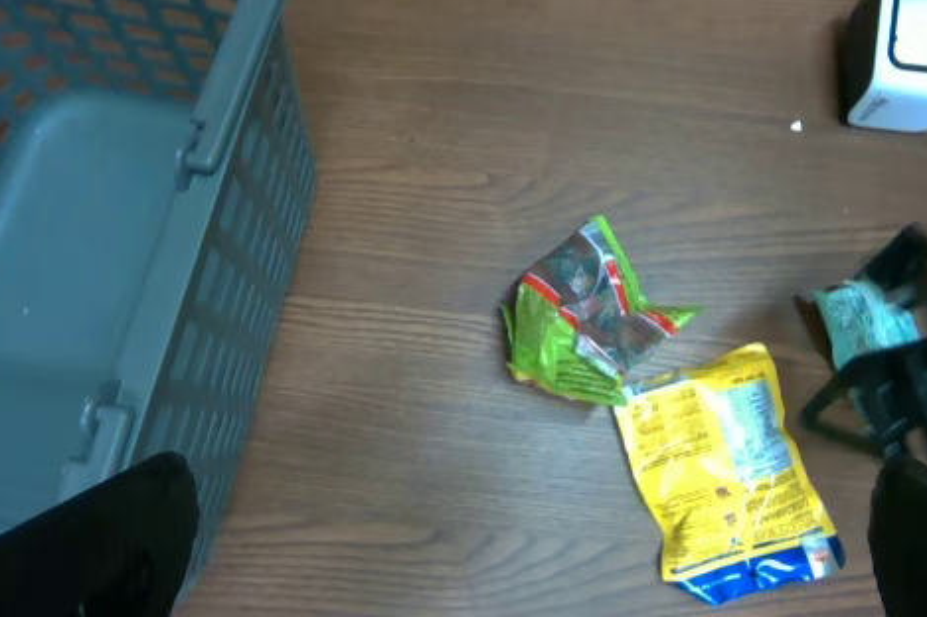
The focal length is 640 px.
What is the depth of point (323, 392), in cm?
49.0
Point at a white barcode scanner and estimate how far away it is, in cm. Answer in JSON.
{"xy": [910, 36], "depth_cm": 54.7}
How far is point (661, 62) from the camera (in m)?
0.60
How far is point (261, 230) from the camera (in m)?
0.37
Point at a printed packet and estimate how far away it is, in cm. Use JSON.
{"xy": [712, 451], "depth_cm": 48.6}
